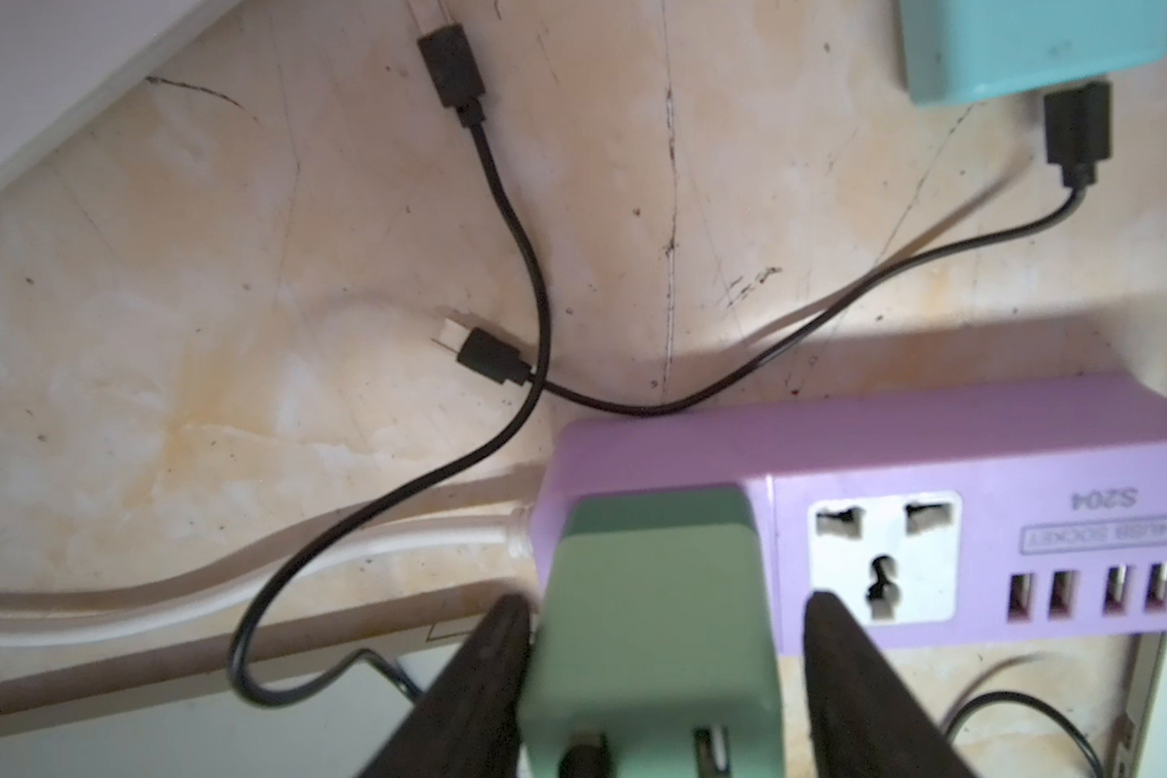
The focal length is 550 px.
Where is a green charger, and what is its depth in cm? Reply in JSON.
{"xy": [650, 685], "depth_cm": 8.1}
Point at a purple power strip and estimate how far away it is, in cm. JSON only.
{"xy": [974, 446], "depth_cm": 12.2}
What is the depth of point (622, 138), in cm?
13.1
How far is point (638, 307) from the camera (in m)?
0.143
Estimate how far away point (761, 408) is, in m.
0.147
